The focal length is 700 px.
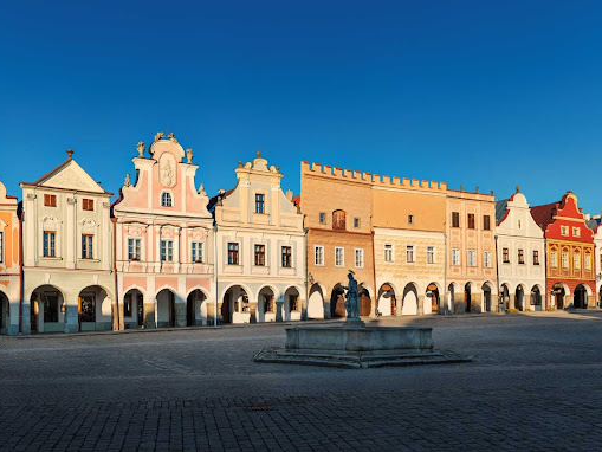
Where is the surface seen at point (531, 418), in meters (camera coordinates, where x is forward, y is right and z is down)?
(10.02, 3.31, 2.75)

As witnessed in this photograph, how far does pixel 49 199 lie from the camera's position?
127 ft

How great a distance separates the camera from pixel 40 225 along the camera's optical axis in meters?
38.4

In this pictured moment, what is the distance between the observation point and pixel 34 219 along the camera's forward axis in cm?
3819

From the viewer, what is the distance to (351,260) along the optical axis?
51.1m

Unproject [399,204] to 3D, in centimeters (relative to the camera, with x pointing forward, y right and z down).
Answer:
(5419, 761, -170)

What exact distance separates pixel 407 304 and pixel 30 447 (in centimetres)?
4877

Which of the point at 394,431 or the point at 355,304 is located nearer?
the point at 394,431

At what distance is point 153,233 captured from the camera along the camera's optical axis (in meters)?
42.4

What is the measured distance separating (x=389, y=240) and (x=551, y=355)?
32556mm

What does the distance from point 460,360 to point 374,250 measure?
33.7 meters

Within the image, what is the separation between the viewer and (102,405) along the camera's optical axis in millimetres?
11447

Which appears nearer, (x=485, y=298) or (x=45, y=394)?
(x=45, y=394)

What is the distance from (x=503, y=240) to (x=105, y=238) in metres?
34.0

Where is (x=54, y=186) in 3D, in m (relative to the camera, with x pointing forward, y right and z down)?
(38.97, -13.75, -2.21)

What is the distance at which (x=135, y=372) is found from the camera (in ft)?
56.2

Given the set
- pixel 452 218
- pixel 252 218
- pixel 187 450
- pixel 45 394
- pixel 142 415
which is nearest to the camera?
pixel 187 450

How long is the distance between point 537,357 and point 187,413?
42.0 ft

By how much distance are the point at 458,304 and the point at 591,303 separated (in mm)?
15978

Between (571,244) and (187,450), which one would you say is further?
(571,244)

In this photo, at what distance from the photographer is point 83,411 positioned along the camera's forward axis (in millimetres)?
10845

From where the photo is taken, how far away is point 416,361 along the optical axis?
18.2 m

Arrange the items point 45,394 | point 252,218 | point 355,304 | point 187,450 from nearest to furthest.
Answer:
1. point 187,450
2. point 45,394
3. point 355,304
4. point 252,218
